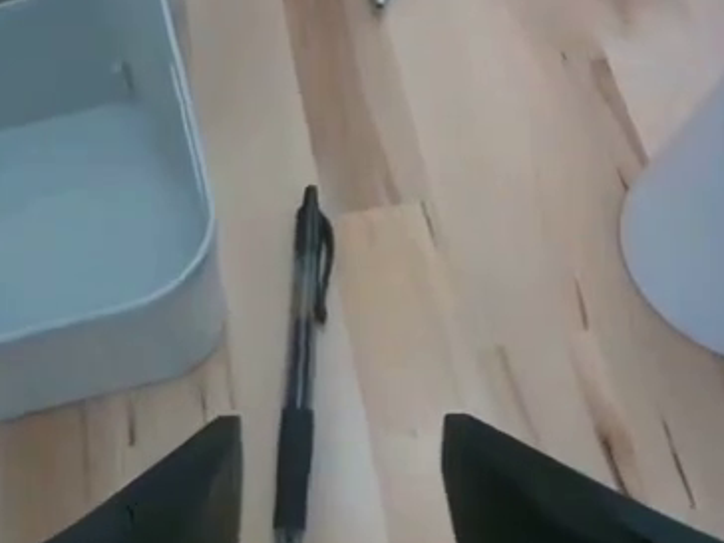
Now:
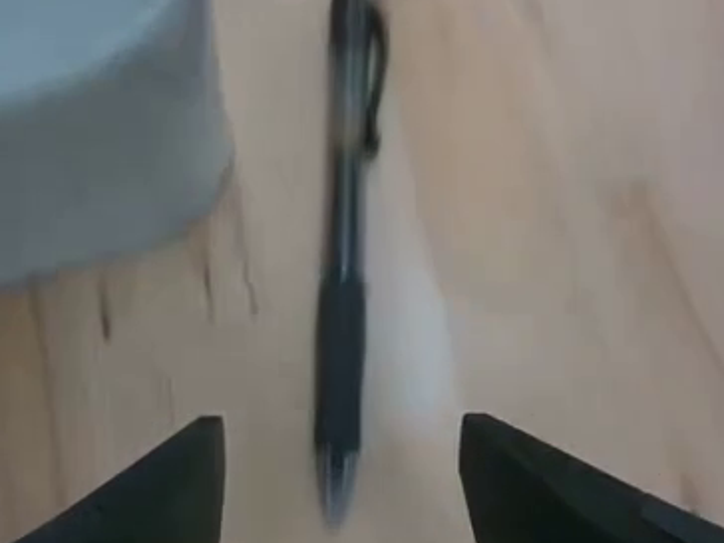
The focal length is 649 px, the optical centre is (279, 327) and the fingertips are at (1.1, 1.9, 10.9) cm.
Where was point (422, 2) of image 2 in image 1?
[354, 217]
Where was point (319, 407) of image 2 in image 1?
[277, 497]
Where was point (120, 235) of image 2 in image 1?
[148, 374]
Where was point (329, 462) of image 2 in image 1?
[283, 538]
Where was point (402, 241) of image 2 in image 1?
[338, 383]
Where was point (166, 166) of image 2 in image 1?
[184, 335]
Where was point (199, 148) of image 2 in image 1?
[205, 323]
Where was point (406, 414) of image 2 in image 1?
[338, 504]
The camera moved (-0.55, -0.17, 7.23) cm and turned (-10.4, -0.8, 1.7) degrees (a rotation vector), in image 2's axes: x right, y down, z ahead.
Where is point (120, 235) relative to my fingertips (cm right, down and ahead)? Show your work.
Same point in image 1: (148, 374)
Lens distortion: small
Without the rotation = (148, 374) rotated by (10.4, 0.8, -1.7) degrees = (157, 260)
Shift in x = 157 − 120 = 37 px
Pixels from centre = 157 − 279 = -122 px
Depth = (focal length × move right − pixels from centre × move ahead) ÷ shift = (649 × (-0.55) − (-122) × 7.23) ÷ 37 = (-356.95 − (-882.06)) ÷ 37 = 525.11 ÷ 37 = 14.2 cm
Right of the camera = (x − centre x) × depth ÷ focal length = (120 − 279) × 14.2 ÷ 649 = -3.5 cm
Down from the camera = (y − centre y) × depth ÷ focal length = (235 − 327) × 14.2 ÷ 649 = -2.0 cm
From the fingertips = (right, down, depth) − fingertips = (-3.5, -2.0, 14.2) − (1.1, 1.9, 10.9) = (-4.6, -3.9, 3.3) cm
Is that point where the fingertips would close? no
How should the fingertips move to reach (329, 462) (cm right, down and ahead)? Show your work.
Same point in image 1: (283, 538)
Lens distortion: small
Without the rotation = (283, 538) rotated by (10.4, 0.8, -1.7) degrees = (296, 413)
Shift in y = 413 − 462 = -49 px
Pixels from centre = 413 − 327 = 86 px
Depth = (focal length × move down − pixels from centre × move ahead) ÷ shift = (649 × (-0.17) − 86 × 7.23) ÷ (-49) = (-110.33 − 621.78) ÷ (-49) = -732.11 ÷ (-49) = 14.9 cm
Right of the camera = (x − centre x) × depth ÷ focal length = (329 − 279) × 14.9 ÷ 649 = 1.1 cm
Down from the camera = (y − centre y) × depth ÷ focal length = (462 − 327) × 14.9 ÷ 649 = 3.1 cm
From the fingertips = (right, down, depth) − fingertips = (1.1, 3.1, 14.9) − (1.1, 1.9, 10.9) = (0.0, 1.2, 4.0) cm
Is that point where the fingertips would close? no
